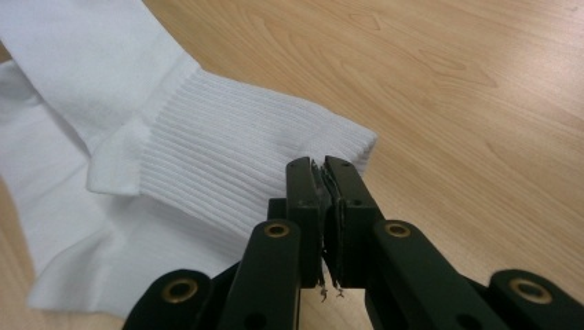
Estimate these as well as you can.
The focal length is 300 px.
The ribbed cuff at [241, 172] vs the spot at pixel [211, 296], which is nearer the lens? the spot at pixel [211, 296]
